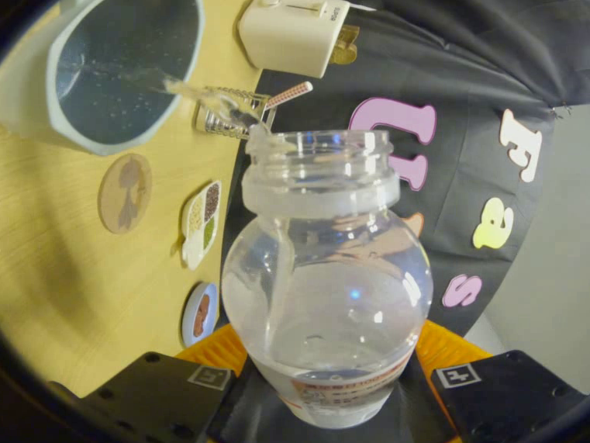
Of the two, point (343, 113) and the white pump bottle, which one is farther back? not in frame
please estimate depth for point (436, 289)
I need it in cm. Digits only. 93.4
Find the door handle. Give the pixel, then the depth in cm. not found
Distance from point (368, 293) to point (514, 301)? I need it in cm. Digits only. 190.4
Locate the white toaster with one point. (293, 31)
